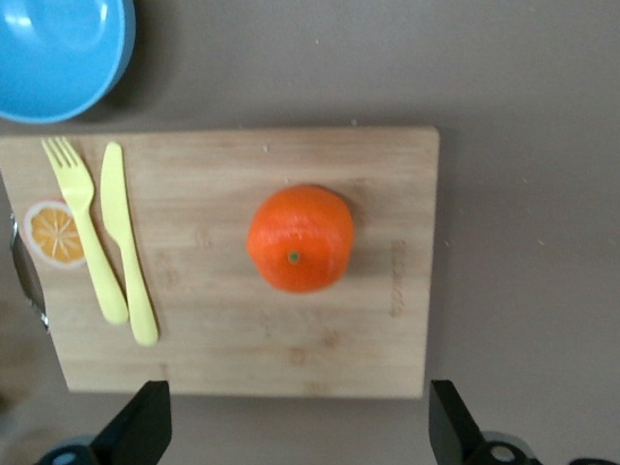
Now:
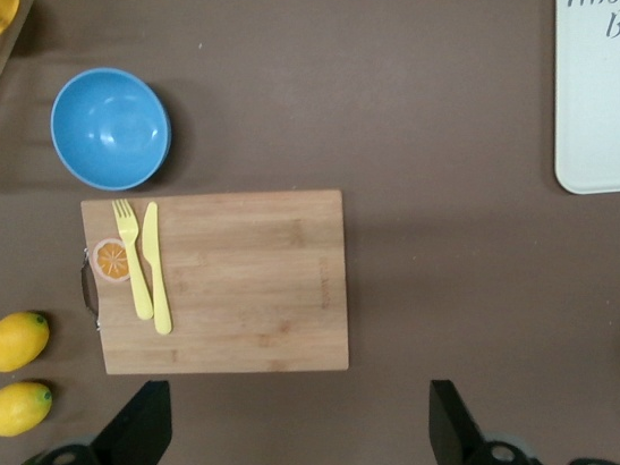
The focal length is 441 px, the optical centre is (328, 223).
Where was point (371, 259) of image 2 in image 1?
[472, 242]
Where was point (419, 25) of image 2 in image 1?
out of view
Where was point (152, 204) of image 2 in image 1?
[112, 146]
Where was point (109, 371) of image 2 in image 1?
[71, 386]
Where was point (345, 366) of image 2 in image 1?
[417, 394]
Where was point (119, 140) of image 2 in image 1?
[42, 26]
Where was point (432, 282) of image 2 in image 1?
[564, 280]
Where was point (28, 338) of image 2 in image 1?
out of view
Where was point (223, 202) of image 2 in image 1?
[234, 145]
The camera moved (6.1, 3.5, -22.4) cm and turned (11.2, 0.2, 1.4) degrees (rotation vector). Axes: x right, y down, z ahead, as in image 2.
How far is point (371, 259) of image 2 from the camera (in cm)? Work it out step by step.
Same point in image 1: (472, 242)
Lens distortion: small
Corrected for the turn = (472, 242) rotated by (-11.2, -0.2, -1.4) degrees = (476, 326)
Disparity in x = 476 − 371 = 105 px
Pixels from centre = 476 − 328 = 148 px
Depth = (focal length × move right − pixels from centre × move ahead) ÷ disparity = (441 × 6.1 − 148 × (-22.4)) ÷ 105 = (2690.1 − (-3315.2)) ÷ 105 = 6005.3 ÷ 105 = 57.2 cm
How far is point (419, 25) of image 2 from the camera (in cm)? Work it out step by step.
Same point in image 1: out of view, so can't triangulate
Depth ≈ 51.4 cm
